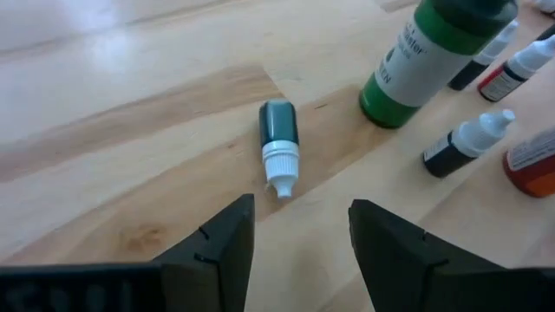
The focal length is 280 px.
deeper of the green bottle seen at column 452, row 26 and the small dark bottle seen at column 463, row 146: the small dark bottle
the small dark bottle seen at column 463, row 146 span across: 1.7 cm
